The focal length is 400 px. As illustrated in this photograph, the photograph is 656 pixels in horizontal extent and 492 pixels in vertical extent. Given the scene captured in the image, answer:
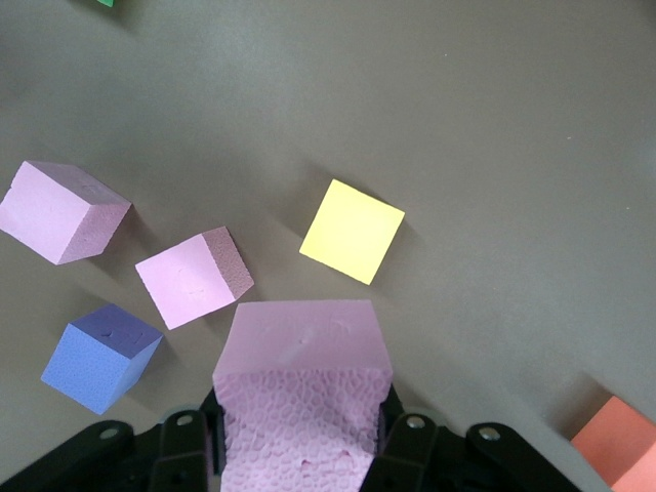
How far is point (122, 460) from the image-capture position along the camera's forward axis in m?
0.104

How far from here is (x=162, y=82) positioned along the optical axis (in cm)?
35.3

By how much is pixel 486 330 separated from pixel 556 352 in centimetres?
6.9

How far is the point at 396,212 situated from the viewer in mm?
298

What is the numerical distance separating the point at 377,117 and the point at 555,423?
0.336m

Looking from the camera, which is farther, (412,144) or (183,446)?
(412,144)

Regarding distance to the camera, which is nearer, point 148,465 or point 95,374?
point 148,465

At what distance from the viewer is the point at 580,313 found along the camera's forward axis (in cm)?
36.3

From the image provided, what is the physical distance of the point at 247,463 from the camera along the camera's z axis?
0.129 metres

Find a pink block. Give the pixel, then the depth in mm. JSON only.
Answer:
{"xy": [302, 355], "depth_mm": 132}

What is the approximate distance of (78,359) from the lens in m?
0.330

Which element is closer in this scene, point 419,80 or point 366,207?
point 366,207

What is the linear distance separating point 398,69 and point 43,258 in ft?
1.239

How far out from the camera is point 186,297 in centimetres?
31.8

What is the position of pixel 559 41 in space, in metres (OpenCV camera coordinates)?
(0.192, -0.176, 0.332)

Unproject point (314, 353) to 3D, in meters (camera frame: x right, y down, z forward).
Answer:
(-0.006, 0.034, 0.133)

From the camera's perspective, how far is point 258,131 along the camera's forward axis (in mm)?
355

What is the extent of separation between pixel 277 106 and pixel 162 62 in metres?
0.110
